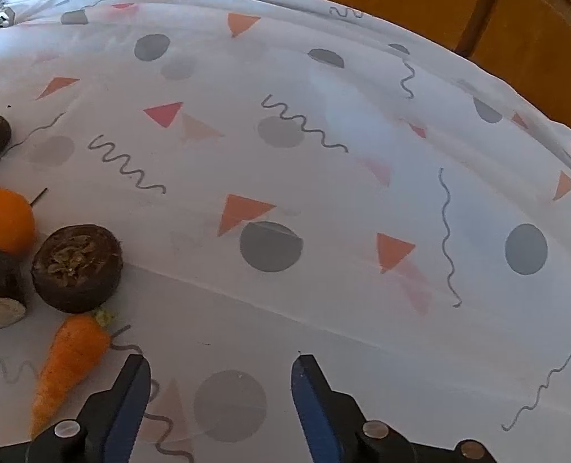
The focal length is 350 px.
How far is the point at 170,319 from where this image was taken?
0.468 ft

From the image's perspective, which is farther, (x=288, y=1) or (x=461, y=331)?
(x=288, y=1)

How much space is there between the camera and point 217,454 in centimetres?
11.7

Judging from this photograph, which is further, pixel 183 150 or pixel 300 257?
pixel 183 150

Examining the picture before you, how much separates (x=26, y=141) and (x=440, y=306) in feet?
0.906

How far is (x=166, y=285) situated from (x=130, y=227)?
0.124 ft

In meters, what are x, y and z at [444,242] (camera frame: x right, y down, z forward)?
(0.098, 0.004, 0.198)

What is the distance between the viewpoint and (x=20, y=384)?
108 mm

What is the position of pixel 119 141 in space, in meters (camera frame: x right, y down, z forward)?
(-0.100, -0.058, 0.193)

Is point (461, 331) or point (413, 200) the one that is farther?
point (413, 200)

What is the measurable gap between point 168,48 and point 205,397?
0.835 feet

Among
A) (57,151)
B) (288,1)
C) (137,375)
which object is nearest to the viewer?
(137,375)

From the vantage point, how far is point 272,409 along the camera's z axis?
0.132 meters

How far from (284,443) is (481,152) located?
0.814ft

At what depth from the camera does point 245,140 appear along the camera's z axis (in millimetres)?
209

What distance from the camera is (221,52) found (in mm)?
245

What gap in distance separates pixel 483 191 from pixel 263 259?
143 mm

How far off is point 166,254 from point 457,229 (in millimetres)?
171

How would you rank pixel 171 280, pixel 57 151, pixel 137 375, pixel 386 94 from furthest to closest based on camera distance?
pixel 386 94, pixel 57 151, pixel 171 280, pixel 137 375

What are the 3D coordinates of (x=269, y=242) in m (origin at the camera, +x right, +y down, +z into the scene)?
(-0.008, 0.006, 0.174)

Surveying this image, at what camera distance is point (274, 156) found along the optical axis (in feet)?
0.677

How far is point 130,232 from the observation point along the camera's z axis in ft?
0.529

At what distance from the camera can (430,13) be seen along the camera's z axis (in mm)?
290
